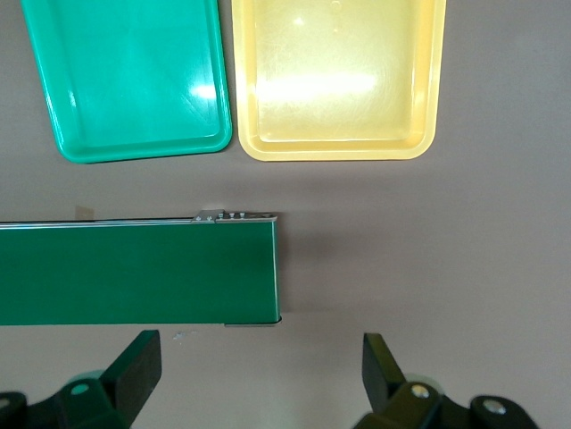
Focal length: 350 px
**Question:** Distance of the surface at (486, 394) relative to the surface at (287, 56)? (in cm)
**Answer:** 64.0

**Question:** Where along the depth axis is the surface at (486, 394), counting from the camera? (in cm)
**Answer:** 59.1

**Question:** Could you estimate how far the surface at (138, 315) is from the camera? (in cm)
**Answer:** 49.7

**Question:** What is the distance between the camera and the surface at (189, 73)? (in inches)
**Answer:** 18.8

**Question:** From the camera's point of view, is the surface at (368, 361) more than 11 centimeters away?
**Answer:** yep

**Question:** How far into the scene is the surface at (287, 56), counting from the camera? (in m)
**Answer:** 0.468

